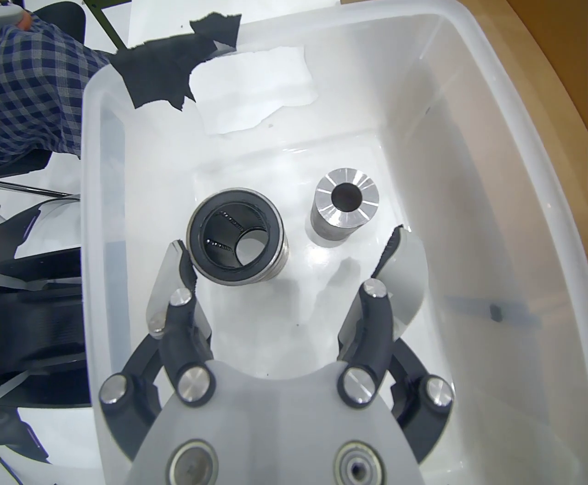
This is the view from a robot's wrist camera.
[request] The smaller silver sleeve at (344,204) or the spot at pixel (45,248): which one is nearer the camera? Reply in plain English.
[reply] Of the smaller silver sleeve at (344,204) and the spot at pixel (45,248), the camera is closer to the smaller silver sleeve at (344,204).
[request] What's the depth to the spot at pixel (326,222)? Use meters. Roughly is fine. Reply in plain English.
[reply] In camera coordinates, the spot at pixel (326,222) has a depth of 0.13 meters.
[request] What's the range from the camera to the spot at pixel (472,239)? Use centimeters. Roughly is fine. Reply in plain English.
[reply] The estimated depth of the spot at pixel (472,239) from the camera is 11 centimeters.
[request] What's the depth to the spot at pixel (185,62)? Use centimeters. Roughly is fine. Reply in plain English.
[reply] The spot at pixel (185,62) lies at roughly 11 centimeters from the camera.
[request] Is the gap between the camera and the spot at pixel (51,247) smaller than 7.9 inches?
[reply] No.
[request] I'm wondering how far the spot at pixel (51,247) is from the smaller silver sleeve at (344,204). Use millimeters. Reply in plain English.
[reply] The 3D distance between the smaller silver sleeve at (344,204) and the spot at pixel (51,247) comes to 600 millimeters.
